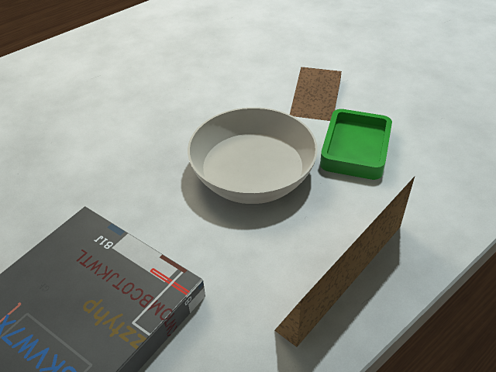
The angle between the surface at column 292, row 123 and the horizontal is 73 degrees.
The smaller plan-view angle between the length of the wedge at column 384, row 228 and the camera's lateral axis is 49 degrees.
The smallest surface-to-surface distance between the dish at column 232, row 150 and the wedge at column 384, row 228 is 7.1 centimeters.
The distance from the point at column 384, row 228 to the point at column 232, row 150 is 18.1 centimeters.
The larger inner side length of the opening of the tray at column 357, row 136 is 7.0 centimeters.
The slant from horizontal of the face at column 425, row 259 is 0 degrees.
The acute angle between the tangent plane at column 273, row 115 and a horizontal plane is 74 degrees.
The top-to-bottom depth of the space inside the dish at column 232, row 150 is 2.4 centimeters.
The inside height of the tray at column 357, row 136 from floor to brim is 1.1 centimeters.
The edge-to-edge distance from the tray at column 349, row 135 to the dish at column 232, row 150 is 0.8 centimeters.
